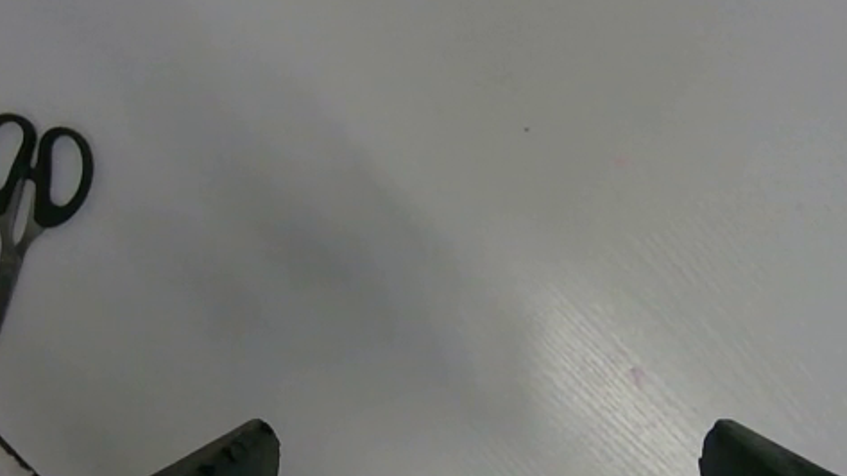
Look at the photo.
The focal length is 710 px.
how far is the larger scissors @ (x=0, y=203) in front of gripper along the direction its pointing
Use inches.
Roughly 7.9 in ahead of the tips.
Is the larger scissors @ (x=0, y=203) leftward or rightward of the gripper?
Left.
